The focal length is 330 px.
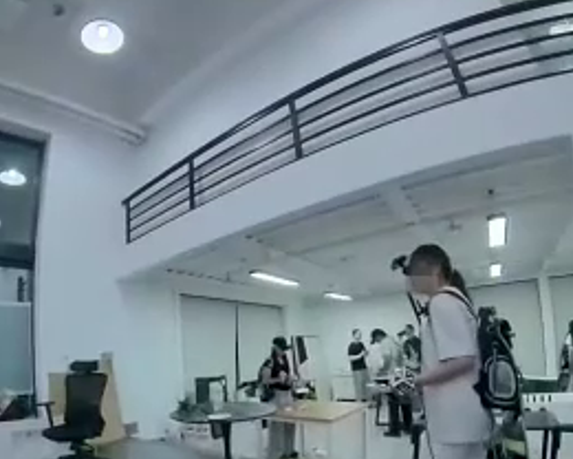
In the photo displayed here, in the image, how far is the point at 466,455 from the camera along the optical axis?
3.516ft

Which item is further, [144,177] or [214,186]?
[144,177]

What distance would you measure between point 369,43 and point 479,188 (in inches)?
68.23

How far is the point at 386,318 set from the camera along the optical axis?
566.5cm

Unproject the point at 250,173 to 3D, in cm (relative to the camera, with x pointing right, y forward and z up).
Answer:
(-38.3, 368.7, 61.4)

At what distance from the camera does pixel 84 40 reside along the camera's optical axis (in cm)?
351.4

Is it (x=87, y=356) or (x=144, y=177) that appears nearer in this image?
(x=87, y=356)

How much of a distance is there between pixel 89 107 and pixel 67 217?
1.786 meters

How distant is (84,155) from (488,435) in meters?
5.584

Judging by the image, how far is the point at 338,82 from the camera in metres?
3.333

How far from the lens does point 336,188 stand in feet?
9.198

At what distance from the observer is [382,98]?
3.026m

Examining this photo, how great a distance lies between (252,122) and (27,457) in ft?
14.661

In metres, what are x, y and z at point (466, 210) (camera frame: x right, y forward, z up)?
(1.944, 3.593, 0.272)

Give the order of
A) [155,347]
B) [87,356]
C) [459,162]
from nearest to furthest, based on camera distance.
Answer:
1. [459,162]
2. [87,356]
3. [155,347]

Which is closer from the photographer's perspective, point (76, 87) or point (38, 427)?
point (38, 427)

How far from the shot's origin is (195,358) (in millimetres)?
5246

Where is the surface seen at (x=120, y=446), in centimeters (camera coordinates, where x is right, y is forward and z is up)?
(-212.0, 328.2, -272.0)

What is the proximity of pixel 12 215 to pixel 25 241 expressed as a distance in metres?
0.416

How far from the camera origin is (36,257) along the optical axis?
12.059ft

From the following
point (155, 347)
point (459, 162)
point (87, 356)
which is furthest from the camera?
point (155, 347)

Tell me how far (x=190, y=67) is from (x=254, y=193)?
7.840 feet

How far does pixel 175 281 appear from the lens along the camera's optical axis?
5404mm
